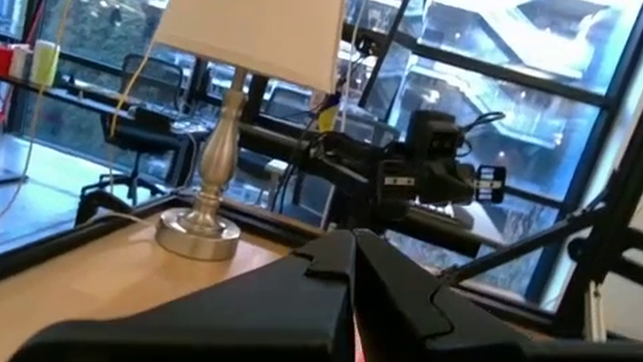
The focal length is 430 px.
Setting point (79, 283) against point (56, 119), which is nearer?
point (79, 283)

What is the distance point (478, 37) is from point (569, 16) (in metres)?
0.66

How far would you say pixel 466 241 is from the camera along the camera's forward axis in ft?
3.40

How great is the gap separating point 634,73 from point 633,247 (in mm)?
3226

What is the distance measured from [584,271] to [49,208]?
3087mm

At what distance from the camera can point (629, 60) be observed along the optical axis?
3245 mm

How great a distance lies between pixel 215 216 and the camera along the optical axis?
0.66 metres

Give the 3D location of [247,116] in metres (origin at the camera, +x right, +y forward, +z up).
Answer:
(-0.213, 1.213, 0.183)

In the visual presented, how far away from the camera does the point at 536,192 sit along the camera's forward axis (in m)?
3.50

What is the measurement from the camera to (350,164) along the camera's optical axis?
857 mm

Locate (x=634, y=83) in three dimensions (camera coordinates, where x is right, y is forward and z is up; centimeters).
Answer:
(230.8, 322.4, 71.9)

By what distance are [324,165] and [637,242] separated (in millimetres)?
561

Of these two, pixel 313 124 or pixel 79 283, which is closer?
pixel 79 283

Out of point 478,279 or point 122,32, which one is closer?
point 478,279

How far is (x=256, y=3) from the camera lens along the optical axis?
53.7cm

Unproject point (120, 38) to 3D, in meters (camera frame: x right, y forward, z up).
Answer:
(-1.589, 3.270, 1.122)

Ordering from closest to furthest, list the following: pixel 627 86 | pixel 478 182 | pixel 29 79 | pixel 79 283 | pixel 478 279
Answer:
pixel 79 283, pixel 478 182, pixel 478 279, pixel 29 79, pixel 627 86

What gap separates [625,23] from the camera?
3.20 meters

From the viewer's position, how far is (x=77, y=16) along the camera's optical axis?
325.0cm

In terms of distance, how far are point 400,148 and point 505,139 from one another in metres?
3.06

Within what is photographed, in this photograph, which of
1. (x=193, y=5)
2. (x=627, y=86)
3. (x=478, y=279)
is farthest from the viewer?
(x=627, y=86)

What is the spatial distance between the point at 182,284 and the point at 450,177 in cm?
38.2

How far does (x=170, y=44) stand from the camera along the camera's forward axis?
1.682 ft
